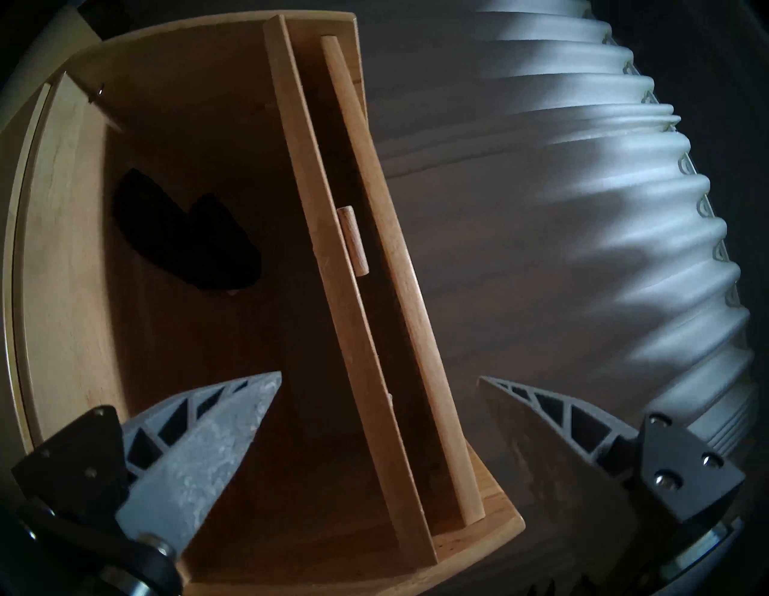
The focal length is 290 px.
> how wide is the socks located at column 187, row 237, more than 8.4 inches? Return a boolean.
False
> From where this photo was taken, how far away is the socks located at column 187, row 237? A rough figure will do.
Approx. 10 inches.
